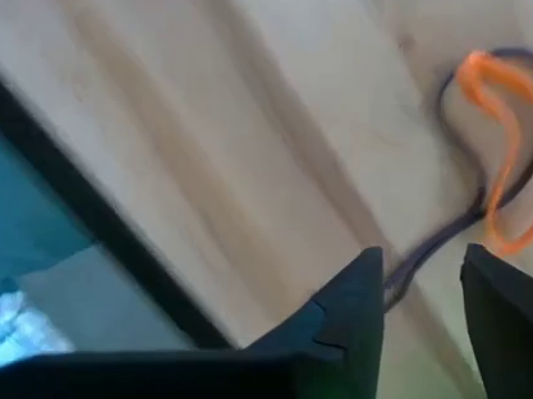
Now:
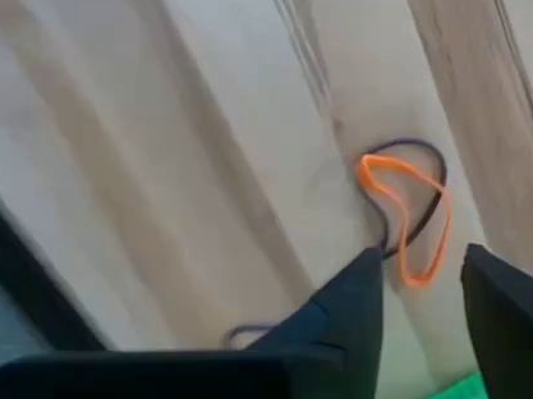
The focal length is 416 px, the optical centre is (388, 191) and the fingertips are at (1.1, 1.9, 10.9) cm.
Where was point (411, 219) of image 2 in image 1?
[516, 163]
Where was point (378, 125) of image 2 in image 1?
[463, 35]
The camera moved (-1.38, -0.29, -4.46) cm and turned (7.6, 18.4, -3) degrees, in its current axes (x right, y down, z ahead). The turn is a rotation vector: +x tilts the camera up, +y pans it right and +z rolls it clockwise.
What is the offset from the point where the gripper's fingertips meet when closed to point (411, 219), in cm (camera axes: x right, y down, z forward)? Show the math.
In image 1: (516, 163)
Lens distortion: small
Corrected for the turn = (516, 163) rotated by (-7.6, -18.4, 3) degrees = (378, 222)
Disparity in x = 378 - 411 = -33 px
Pixels from centre = 378 - 388 = -10 px
Depth = (focal length · move right - pixels from centre · move ahead) / disparity = (416 · (-1.38) - (-10) · (-4.46)) / (-33) = (-574.08 - 44.6) / (-33) = -618.68 / (-33) = 18.7 cm
Right of the camera = (x - centre x) · depth / focal length = (411 - 388) · 18.7 / 416 = 1.0 cm
Down from the camera = (y - centre y) · depth / focal length = (219 - 191) · 18.7 / 416 = 1.3 cm
Offset = (right, down, depth) - fingertips = (1.0, 1.3, 18.7) - (1.1, 1.9, 10.9) = (-0.1, -0.6, 7.8) cm
Would closing now pinch that exact spot? no
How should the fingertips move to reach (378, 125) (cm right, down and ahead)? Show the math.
In image 1: (463, 35)
Lens distortion: small
Corrected for the turn = (463, 35) rotated by (-7.6, -18.4, 3) degrees = (334, 97)
Disparity in x = 334 - 378 = -44 px
Pixels from centre = 334 - 388 = -54 px
Depth = (focal length · move right - pixels from centre · move ahead) / disparity = (416 · (-1.38) - (-54) · (-4.46)) / (-44) = (-574.08 - 240.84) / (-44) = -814.92 / (-44) = 18.5 cm
Right of the camera = (x - centre x) · depth / focal length = (378 - 388) · 18.5 / 416 = -0.4 cm
Down from the camera = (y - centre y) · depth / focal length = (125 - 191) · 18.5 / 416 = -2.9 cm
Offset = (right, down, depth) - fingertips = (-0.4, -2.9, 18.5) - (1.1, 1.9, 10.9) = (-1.5, -4.8, 7.6) cm
Would closing now pinch that exact spot? no
